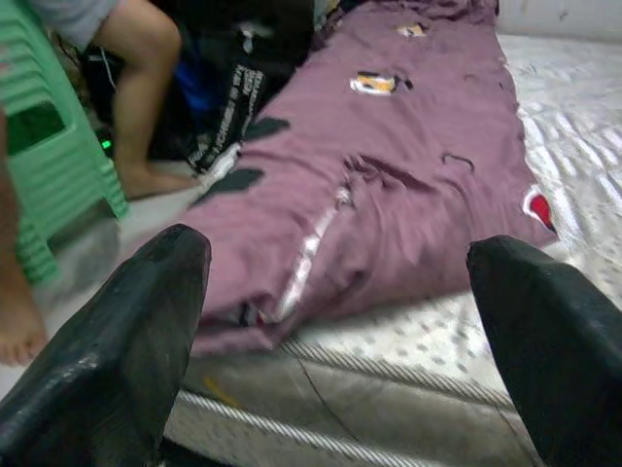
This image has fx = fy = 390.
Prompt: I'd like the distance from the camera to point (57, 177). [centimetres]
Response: 91.1

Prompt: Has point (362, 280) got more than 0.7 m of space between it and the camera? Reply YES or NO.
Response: NO

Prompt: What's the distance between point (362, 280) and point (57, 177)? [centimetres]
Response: 88.2

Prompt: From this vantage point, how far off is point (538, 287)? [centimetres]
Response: 7.2

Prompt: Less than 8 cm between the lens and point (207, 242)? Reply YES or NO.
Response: NO

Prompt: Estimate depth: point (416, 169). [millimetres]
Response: 405

